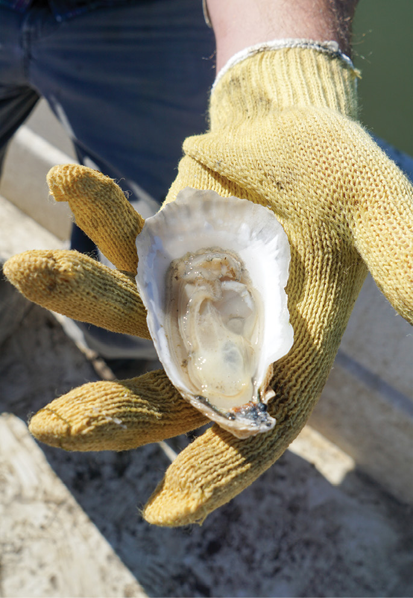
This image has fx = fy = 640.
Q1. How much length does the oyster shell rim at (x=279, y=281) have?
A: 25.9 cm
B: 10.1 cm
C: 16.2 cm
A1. B

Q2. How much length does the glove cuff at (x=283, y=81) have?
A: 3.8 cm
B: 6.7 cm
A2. B

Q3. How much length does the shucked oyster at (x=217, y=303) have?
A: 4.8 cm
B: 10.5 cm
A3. B

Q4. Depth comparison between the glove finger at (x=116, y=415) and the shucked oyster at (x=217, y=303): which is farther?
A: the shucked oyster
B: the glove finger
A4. A

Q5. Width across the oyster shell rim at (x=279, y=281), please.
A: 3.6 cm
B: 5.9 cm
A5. B

